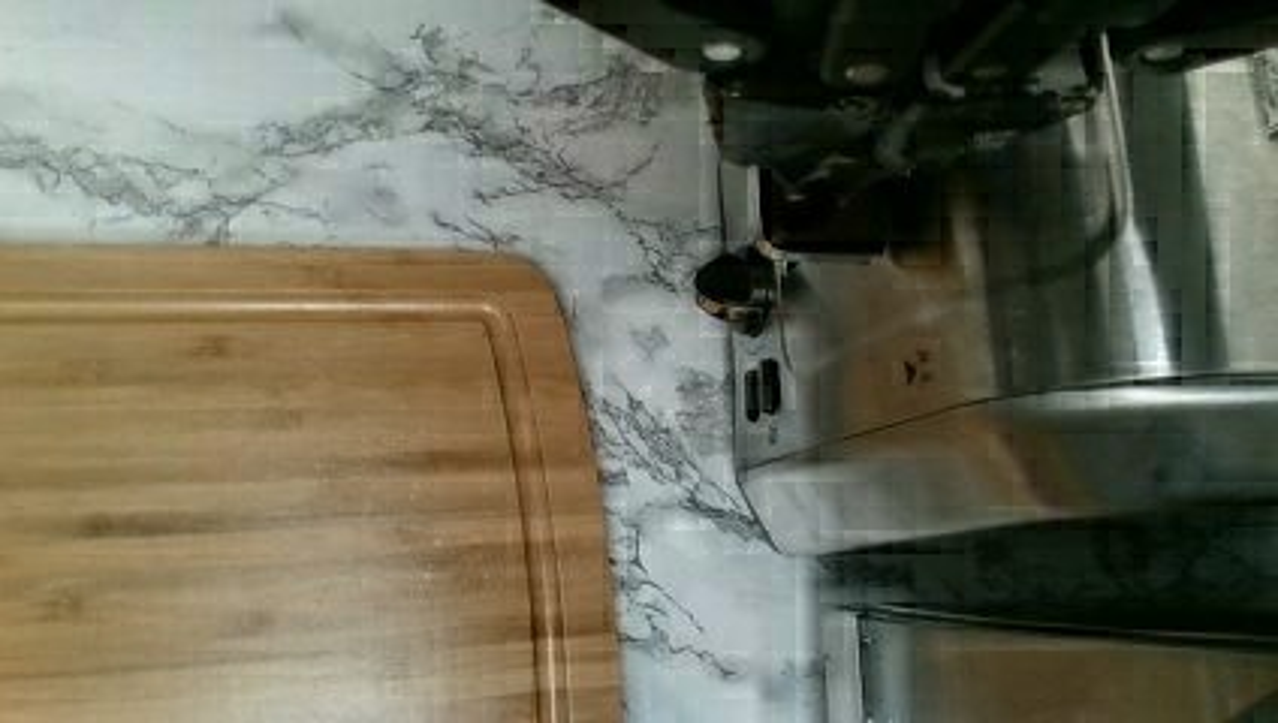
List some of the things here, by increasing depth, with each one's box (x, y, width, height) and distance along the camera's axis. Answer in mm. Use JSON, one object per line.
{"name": "stainless steel stove", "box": [723, 60, 555, 494], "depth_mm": 166}
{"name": "wooden cutting board", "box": [0, 247, 621, 476], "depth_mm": 278}

